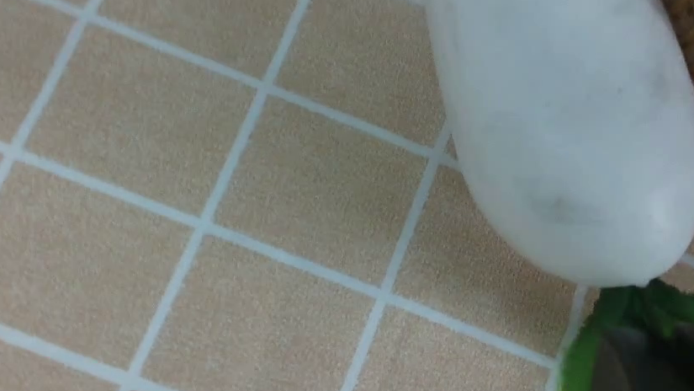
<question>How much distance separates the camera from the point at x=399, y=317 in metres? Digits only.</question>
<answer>0.188</answer>
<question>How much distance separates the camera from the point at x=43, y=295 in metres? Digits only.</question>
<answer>0.178</answer>
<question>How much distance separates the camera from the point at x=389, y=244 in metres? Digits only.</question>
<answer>0.192</answer>
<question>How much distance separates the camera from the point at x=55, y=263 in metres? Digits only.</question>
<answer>0.180</answer>
